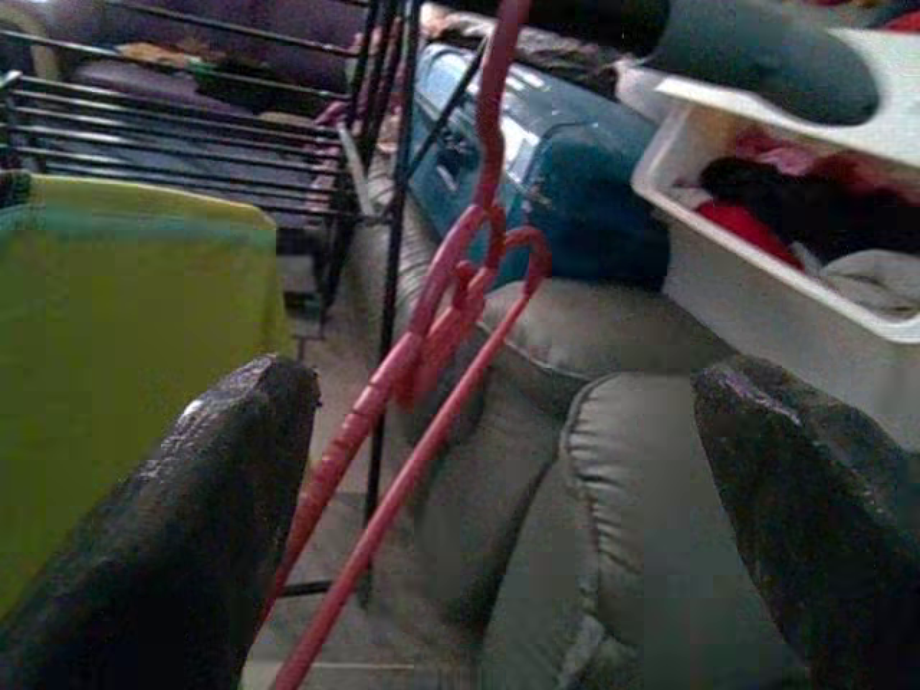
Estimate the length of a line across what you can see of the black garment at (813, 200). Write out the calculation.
Real span ≈ 6.2 cm
Endpoints: (804, 243), (818, 177)
Span in pixels = √((818 - 804)² + (243 - 177)²) = 67 px
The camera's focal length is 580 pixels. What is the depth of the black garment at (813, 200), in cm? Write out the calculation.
Distance = focal length × real span / span in pixels = 580 × 6.2 / 67 = 53.7 cm
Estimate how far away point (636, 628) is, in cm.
38.2
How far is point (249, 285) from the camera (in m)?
0.27
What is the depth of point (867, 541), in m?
0.06
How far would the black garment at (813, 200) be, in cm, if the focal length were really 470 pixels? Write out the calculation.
Distance = focal length × real span / span in pixels = 470 × 6.2 / 67 = 43.5 cm
